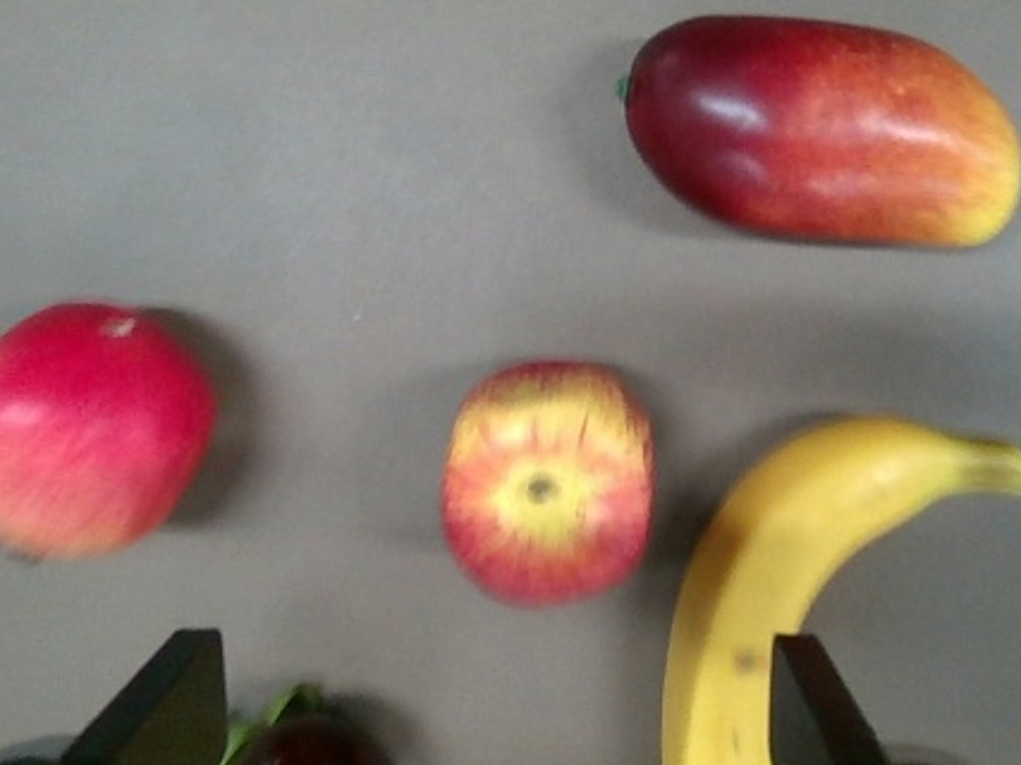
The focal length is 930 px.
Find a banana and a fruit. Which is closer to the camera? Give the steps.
Banana: at (842, 481), depth ~ 29.0 cm
Fruit: at (790, 127), depth ~ 25.8 cm
Depths: 25.8 < 29.0
Closer to the camera: fruit
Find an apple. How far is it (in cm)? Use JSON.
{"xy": [77, 431], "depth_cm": 26.7}
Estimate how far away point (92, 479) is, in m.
0.270
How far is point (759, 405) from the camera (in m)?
0.322
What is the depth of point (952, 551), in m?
0.323
